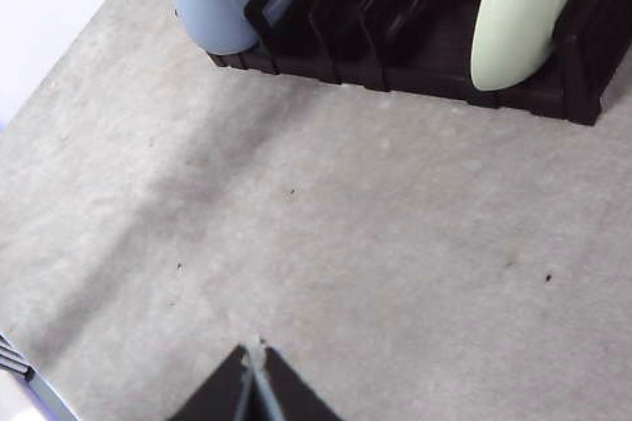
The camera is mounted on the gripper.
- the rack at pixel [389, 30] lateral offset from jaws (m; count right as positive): +0.105
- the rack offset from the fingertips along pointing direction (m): 0.394
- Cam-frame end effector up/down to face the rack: up
